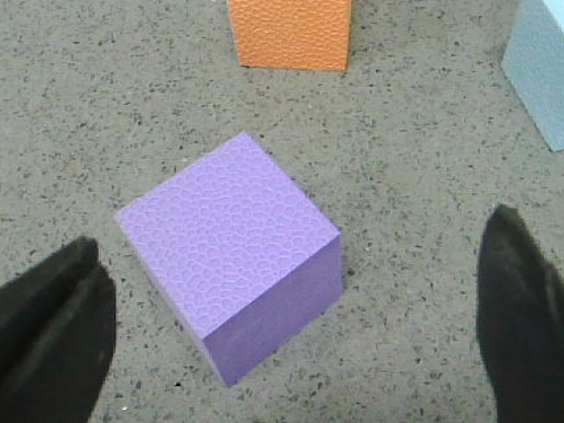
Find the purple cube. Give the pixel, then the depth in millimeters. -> [232, 248], 229 mm
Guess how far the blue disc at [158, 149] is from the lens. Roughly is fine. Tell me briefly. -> I don't see the blue disc anywhere in the frame.
